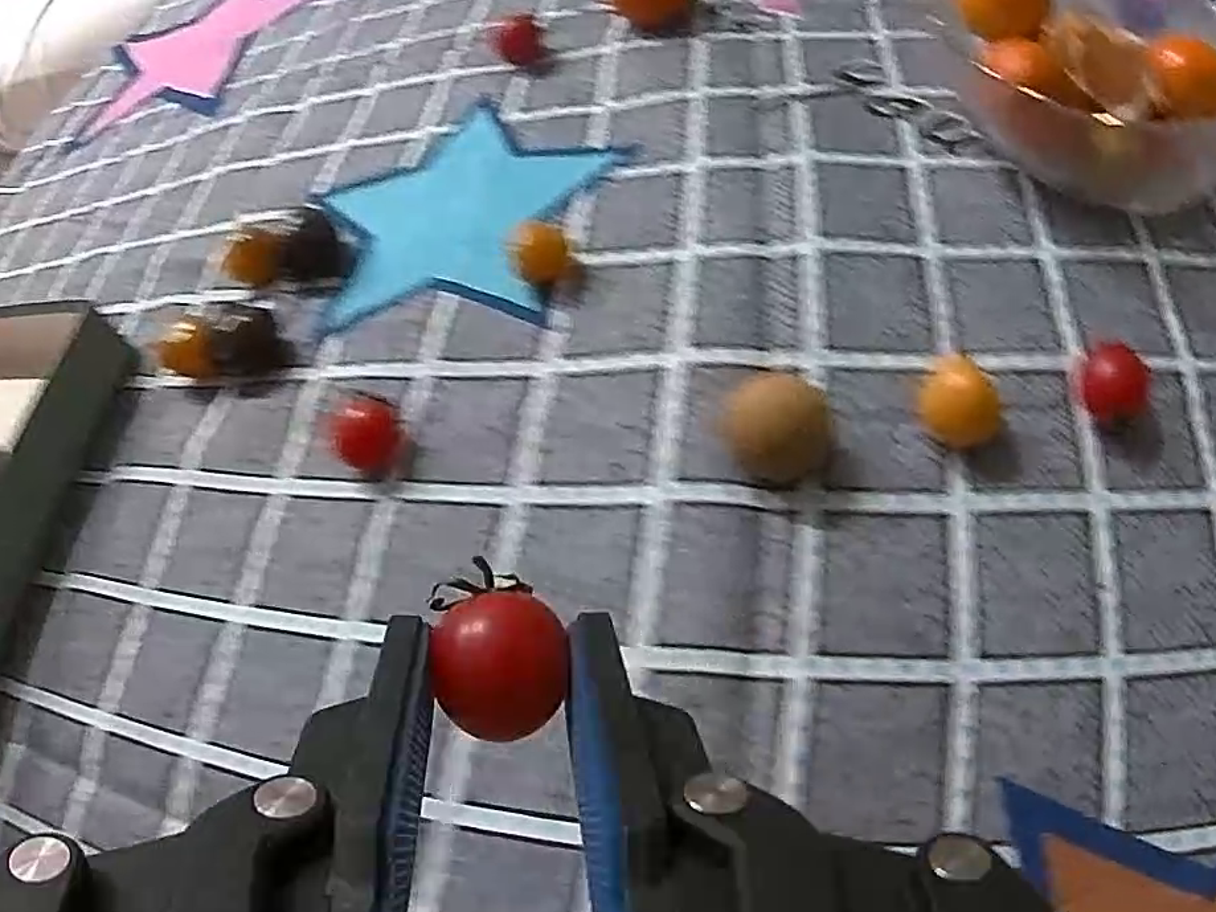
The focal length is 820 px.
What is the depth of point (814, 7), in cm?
30.3
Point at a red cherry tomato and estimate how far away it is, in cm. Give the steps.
Position in the image: (495, 654)
Opposite edges: (498, 591), (498, 740)
Size in the image = 740 − 591 = 149 px
Physical size ≈ 2.1 cm
Distance = focal length × physical size / size in the image = 820 × 2.1 / 149 = 11.6 cm
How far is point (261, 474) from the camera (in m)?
0.26
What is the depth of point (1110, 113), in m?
0.18
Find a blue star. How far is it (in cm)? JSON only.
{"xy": [435, 224], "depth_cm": 29.4}
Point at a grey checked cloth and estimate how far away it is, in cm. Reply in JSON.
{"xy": [1134, 630], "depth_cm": 14.5}
